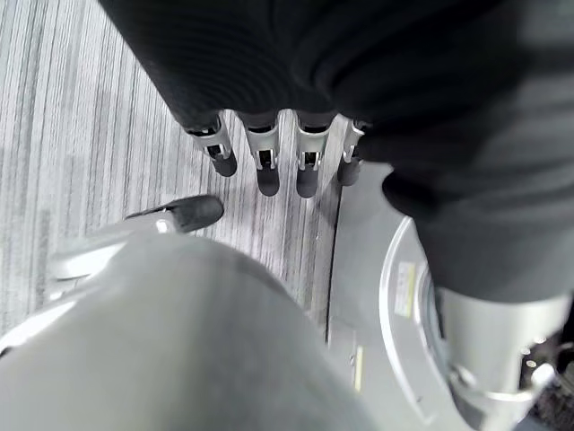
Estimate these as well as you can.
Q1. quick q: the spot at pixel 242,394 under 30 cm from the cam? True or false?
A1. true

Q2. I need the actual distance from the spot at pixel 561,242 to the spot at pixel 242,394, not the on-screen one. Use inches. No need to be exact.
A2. about 5 in

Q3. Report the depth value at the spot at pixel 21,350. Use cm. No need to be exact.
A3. about 14 cm

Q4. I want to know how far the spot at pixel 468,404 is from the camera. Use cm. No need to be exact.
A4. about 11 cm

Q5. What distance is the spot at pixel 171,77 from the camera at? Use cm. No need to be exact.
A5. about 8 cm

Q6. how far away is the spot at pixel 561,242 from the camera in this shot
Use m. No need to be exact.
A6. about 0.07 m

